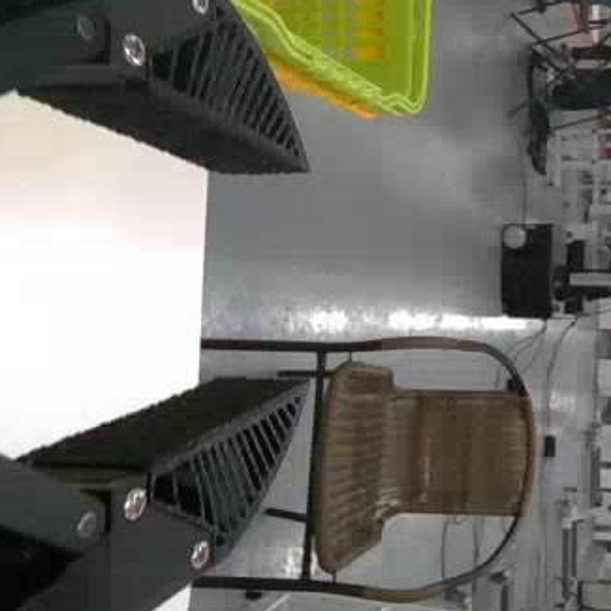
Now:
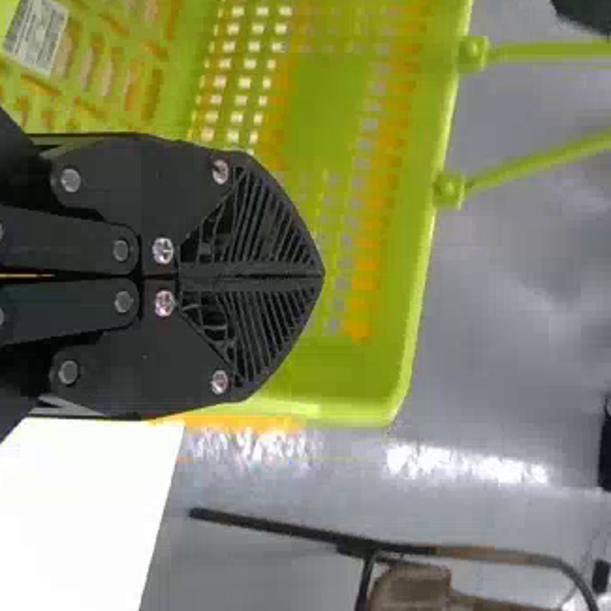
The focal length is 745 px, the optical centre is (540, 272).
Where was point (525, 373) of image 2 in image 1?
[426, 207]
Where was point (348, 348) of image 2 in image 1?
[364, 64]
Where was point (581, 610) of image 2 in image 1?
hidden
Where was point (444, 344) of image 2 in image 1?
[348, 181]
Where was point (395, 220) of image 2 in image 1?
out of view
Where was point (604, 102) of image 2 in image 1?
out of view
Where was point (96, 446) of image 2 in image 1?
[150, 180]
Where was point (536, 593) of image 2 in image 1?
hidden
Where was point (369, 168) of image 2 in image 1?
out of view
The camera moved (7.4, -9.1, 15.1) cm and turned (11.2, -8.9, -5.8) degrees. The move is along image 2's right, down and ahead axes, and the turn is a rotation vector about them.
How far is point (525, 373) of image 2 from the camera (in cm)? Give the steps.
Match in image 1: (426, 207)
Lens distortion: small
Corrected for the turn = (426, 207) rotated by (-11.2, 8.9, 5.8) degrees = (542, 348)
Shift in y = 348 - 373 = -25 px
Pixels from centre = 348 - 272 = 76 px
Depth = (focal length × move down - pixels from centre × move ahead) / shift = (745 × (-9.1) - 76 × 15.1) / (-25) = (-6779.5 - 1147.6) / (-25) = -7927.1 / (-25) = 317.1 cm
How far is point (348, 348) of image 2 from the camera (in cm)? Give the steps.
Match in image 1: (364, 64)
Lens distortion: small
Corrected for the turn = (364, 64) rotated by (-11.2, 8.9, 5.8) degrees = (500, 208)
Shift in x = 500 - 348 = 152 px
Pixels from centre = 500 - 540 = -40 px
Depth = (focal length × move right - pixels from centre × move ahead) / shift = (745 × 7.4 - (-40) × 15.1) / 152 = (5513 - (-604)) / 152 = 6117 / 152 = 40.2 cm
